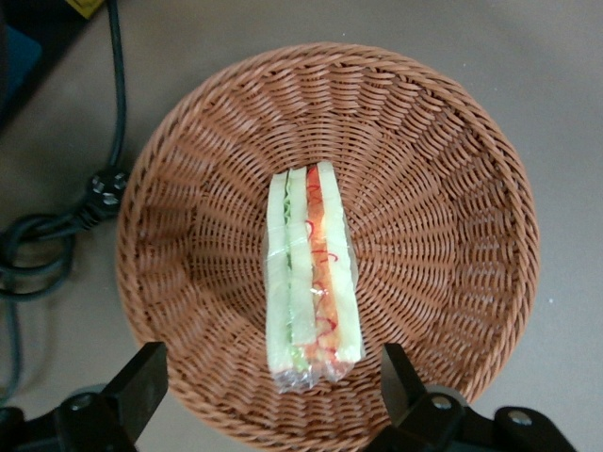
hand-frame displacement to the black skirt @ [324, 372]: Black skirt not visible.
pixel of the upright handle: Can't see any upright handle.
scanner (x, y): Scanner not found.
